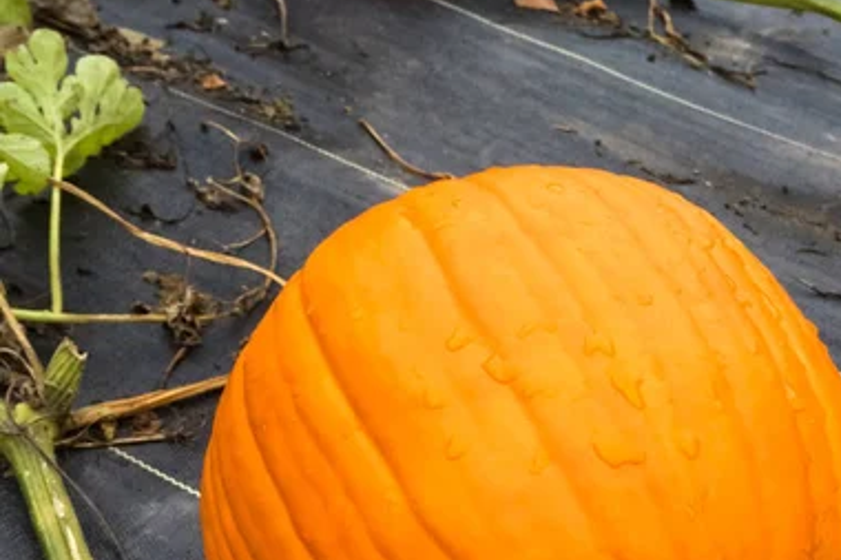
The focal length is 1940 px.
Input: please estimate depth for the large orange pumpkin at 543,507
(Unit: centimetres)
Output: Somewhere near 73.3 cm.
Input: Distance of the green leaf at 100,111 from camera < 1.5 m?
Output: Yes
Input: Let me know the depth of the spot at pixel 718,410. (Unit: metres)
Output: About 0.747 m from the camera.
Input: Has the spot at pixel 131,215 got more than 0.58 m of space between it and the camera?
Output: Yes
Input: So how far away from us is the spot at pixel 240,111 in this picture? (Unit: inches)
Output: Roughly 46.5 in from the viewpoint.
